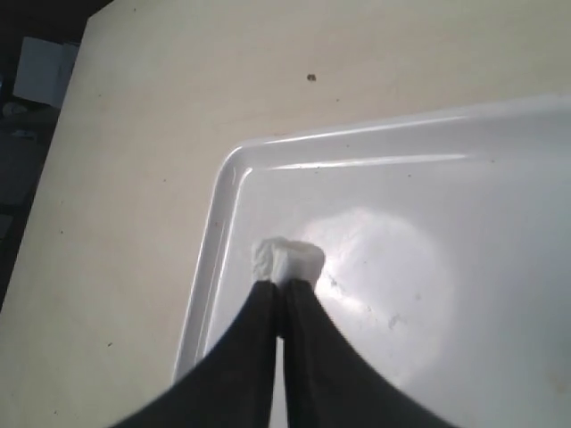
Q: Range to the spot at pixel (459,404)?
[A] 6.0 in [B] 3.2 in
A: [A]
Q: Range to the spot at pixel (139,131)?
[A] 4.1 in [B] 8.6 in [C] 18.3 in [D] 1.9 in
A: [C]
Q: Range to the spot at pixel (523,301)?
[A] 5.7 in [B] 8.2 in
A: [A]
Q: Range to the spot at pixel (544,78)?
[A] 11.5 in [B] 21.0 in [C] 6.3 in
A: [C]
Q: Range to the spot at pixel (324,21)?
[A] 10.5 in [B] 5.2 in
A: [A]
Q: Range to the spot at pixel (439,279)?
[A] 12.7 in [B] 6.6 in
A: [B]
